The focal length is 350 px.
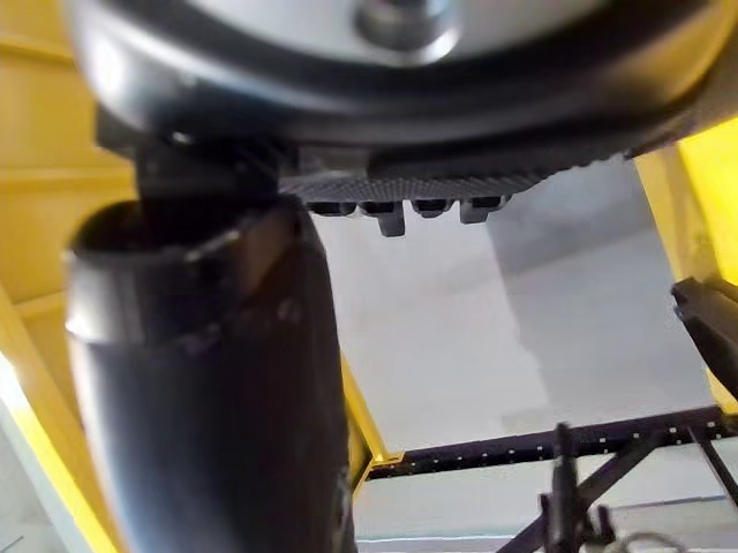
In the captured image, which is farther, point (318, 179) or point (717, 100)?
point (717, 100)

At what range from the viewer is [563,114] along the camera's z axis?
0.193 ft

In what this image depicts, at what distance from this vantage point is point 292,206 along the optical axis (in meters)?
0.060

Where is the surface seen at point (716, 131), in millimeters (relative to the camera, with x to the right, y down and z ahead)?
(269, -122, 272)

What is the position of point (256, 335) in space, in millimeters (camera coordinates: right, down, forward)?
(-18, 8, 51)

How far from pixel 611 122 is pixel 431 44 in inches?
1.37

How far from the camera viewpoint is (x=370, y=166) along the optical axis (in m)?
0.069

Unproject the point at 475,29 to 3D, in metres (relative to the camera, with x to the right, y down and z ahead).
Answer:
(0.014, -0.036, 0.049)

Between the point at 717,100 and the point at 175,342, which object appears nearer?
the point at 175,342

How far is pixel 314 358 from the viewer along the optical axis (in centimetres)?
6.1

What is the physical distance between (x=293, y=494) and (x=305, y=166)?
0.058m

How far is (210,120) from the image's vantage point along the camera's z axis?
0.056 m

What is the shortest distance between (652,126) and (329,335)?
0.070 meters

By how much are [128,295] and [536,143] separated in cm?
6.9

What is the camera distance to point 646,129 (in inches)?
2.45

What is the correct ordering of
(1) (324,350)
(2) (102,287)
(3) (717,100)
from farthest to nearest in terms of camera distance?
(3) (717,100), (1) (324,350), (2) (102,287)

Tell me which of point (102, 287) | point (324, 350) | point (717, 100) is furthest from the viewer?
point (717, 100)

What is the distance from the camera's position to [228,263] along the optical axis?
1.85 inches

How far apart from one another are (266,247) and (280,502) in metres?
0.041

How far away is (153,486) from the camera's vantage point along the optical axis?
0.048 m

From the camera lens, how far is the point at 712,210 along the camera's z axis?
330 mm

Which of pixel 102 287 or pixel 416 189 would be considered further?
pixel 416 189
